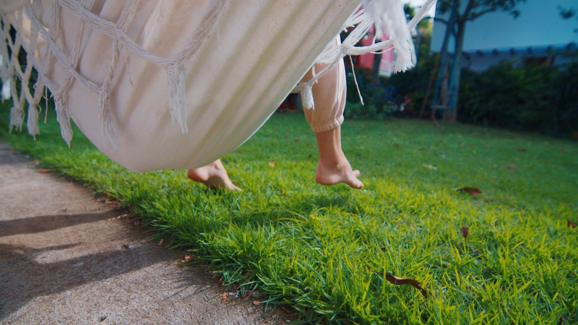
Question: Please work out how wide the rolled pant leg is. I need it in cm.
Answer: 16

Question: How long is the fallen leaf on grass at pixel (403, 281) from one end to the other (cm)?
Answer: 15

